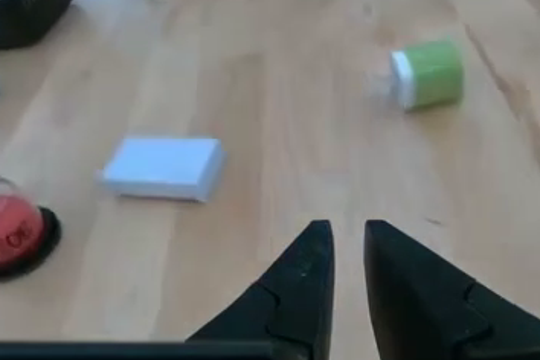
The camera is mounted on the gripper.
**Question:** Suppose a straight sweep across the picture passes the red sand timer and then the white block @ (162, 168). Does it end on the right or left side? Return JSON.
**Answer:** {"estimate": "right"}

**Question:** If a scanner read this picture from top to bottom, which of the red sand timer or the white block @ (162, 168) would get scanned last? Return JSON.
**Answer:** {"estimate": "the red sand timer"}

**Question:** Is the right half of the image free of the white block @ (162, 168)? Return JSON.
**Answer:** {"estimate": "yes"}

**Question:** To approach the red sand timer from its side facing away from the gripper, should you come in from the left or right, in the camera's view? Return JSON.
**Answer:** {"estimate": "left"}

